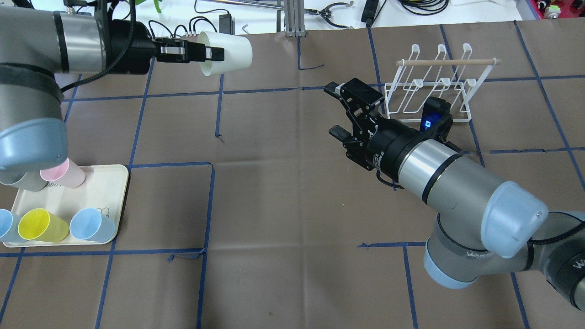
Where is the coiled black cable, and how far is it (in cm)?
(420, 7), 120.4 cm
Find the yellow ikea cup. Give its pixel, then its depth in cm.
(38, 224), 80.2 cm
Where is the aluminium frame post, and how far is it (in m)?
(294, 24), 1.026 m
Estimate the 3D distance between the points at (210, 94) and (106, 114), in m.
0.326
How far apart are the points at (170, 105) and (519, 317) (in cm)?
106.0
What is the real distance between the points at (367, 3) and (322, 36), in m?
0.299
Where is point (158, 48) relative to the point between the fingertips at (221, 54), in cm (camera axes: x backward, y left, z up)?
9.9, 6.8, -2.5
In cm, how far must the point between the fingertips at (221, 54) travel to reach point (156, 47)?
12.5
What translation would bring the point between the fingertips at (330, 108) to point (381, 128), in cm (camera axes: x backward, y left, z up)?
10.5, -5.8, -4.5
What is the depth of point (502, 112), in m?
0.908
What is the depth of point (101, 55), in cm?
41.8
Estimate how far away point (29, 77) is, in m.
0.362
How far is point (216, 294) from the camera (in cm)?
75.1
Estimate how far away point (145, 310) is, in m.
0.746
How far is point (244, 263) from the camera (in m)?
0.777
